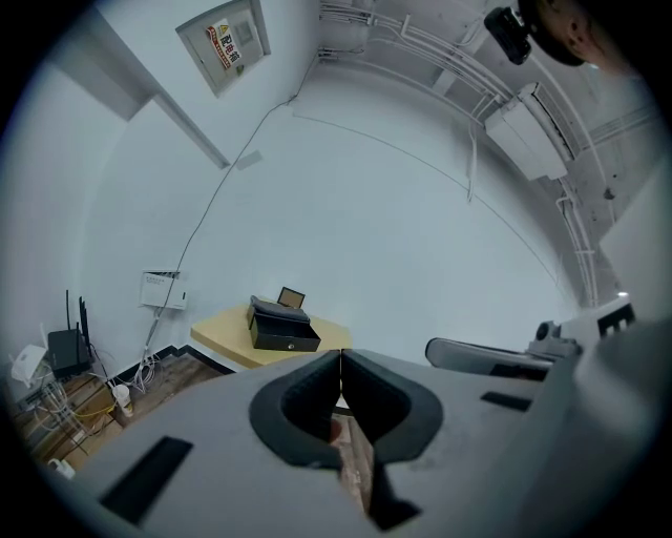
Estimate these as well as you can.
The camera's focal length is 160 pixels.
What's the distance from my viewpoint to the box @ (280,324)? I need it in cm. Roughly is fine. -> Seen from the camera, the box @ (280,324) lies at a depth of 59 cm.
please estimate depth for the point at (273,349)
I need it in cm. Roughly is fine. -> Along the camera's viewing axis, the point at (273,349) is 46 cm out.
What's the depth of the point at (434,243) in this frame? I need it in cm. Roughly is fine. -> In this image, the depth of the point at (434,243) is roughly 106 cm.
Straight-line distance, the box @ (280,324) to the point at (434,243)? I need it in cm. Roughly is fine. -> The real-world distance between the box @ (280,324) and the point at (434,243) is approximately 112 cm.
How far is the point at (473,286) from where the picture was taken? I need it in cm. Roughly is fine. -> The point at (473,286) sits 109 cm from the camera.
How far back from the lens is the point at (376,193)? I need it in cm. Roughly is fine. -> Looking through the camera, the point at (376,193) is about 102 cm away.
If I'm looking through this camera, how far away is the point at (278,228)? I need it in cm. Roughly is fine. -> The depth of the point at (278,228) is 96 cm.
